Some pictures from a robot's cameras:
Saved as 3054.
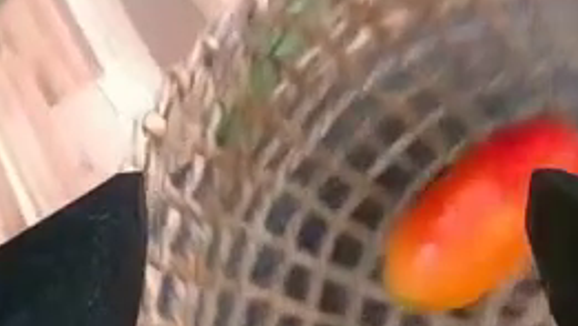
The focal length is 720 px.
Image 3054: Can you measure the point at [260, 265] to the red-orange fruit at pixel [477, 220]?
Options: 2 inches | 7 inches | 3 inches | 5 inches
5 inches
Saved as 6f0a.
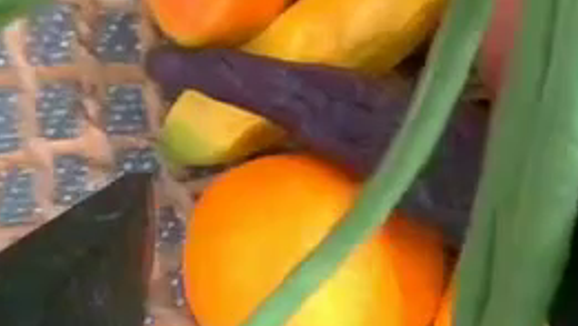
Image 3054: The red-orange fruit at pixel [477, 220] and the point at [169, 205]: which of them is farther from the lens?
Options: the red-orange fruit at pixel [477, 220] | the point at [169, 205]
the red-orange fruit at pixel [477, 220]
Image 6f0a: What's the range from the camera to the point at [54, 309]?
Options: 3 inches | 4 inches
3 inches
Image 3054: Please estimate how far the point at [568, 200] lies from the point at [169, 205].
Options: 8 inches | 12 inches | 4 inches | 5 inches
8 inches
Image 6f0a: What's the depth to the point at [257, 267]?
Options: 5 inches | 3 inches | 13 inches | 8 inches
8 inches
